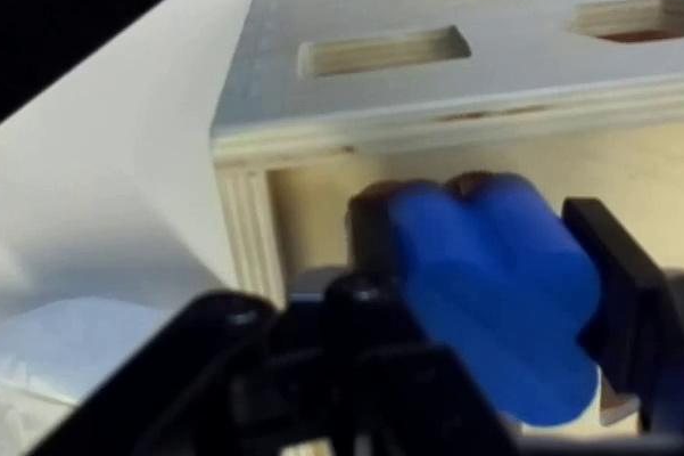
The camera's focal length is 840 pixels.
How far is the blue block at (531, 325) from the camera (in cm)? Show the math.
Physical size ≈ 5.0 cm
Edges: (422, 185), (591, 403)
Size in the image = √((591 - 422)² + (403 - 185)²) = 276 px
Distance = focal length × physical size / size in the image = 840 × 5.0 / 276 = 15.2 cm
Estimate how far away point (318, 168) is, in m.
0.176
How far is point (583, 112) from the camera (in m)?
0.165
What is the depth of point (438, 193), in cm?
16.7
